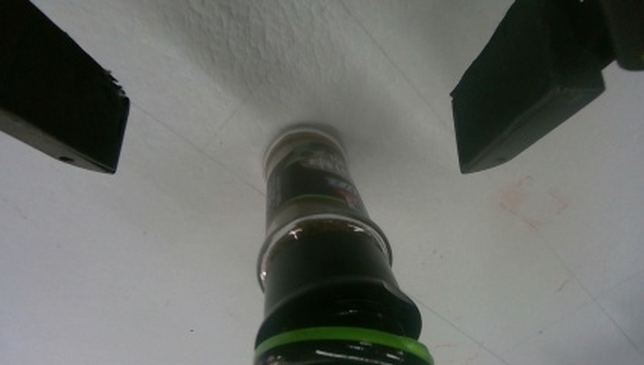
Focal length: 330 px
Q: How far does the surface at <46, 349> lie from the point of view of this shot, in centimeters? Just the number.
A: 21.8
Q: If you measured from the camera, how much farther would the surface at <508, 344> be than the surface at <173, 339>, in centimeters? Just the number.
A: 5.4
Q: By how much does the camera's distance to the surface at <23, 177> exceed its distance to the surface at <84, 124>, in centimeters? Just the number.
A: 8.1
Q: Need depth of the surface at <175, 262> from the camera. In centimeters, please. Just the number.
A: 19.5
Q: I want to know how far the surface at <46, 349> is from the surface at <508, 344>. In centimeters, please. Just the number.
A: 35.1
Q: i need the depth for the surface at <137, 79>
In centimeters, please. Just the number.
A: 14.3
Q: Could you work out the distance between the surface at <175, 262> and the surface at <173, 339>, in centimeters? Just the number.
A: 7.3
